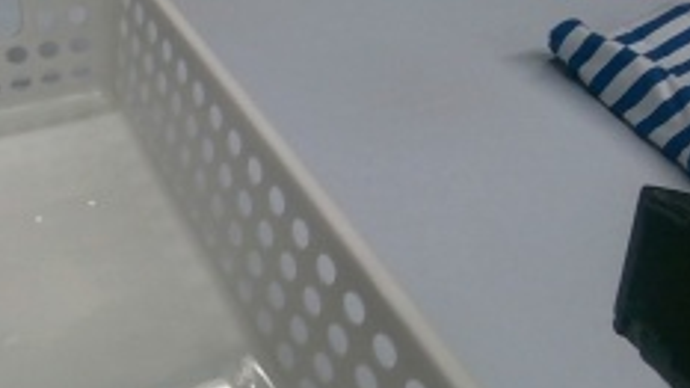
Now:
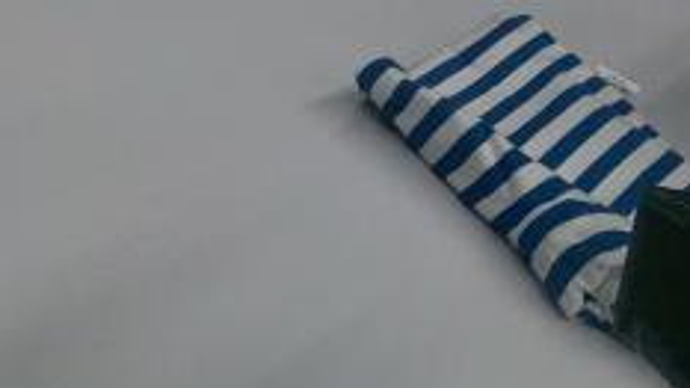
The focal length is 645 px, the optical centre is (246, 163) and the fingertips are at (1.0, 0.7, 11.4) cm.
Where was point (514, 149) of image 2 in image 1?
[688, 86]
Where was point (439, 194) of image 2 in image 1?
[616, 126]
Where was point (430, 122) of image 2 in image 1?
[613, 67]
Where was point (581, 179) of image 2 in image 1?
out of view
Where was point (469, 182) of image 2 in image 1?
[645, 115]
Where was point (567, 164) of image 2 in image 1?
out of view
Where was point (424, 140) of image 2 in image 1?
[606, 84]
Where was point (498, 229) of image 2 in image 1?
[669, 154]
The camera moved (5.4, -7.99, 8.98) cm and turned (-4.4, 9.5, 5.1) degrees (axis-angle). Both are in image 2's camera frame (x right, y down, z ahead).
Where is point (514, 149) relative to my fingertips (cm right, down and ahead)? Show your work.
In image 1: (688, 86)
Lens distortion: small
Without the rotation = (688, 86) rotated by (4.4, -9.5, -5.1) degrees = (541, 13)
Disparity in y = 13 - 149 = -136 px
Pixels from centre = 13 - 163 = -150 px
Depth = (focal length · move down - pixels from centre · move ahead) / disparity = (645 · (-7.99) - (-150) · 8.98) / (-136) = (-5153.55 - (-1347)) / (-136) = -3806.55 / (-136) = 28.0 cm
Right of the camera = (x - centre x) · depth / focal length = (514 - 246) · 28.0 / 645 = 11.6 cm
Down from the camera = (y - centre y) · depth / focal length = (149 - 163) · 28.0 / 645 = -0.6 cm
From the fingertips = (right, down, depth) - fingertips = (11.6, -0.6, 28.0) - (1.0, 0.7, 11.4) = (10.6, -1.3, 16.6) cm
Is that point where the fingertips would close? no
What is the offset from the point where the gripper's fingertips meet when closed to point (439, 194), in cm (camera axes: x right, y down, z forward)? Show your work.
In image 1: (616, 126)
Lens distortion: small
Without the rotation = (616, 126) rotated by (4.4, -9.5, -5.1) degrees = (481, 54)
Disparity in y = 54 - 194 = -140 px
Pixels from centre = 54 - 163 = -109 px
Depth = (focal length · move down - pixels from centre · move ahead) / disparity = (645 · (-7.99) - (-109) · 8.98) / (-140) = (-5153.55 - (-978.82)) / (-140) = -4174.73 / (-140) = 29.8 cm
Right of the camera = (x - centre x) · depth / focal length = (439 - 246) · 29.8 / 645 = 8.9 cm
Down from the camera = (y - centre y) · depth / focal length = (194 - 163) · 29.8 / 645 = 1.4 cm
From the fingertips = (right, down, depth) - fingertips = (8.9, 1.4, 29.8) - (1.0, 0.7, 11.4) = (7.9, 0.7, 18.4) cm
Is that point where the fingertips would close? no
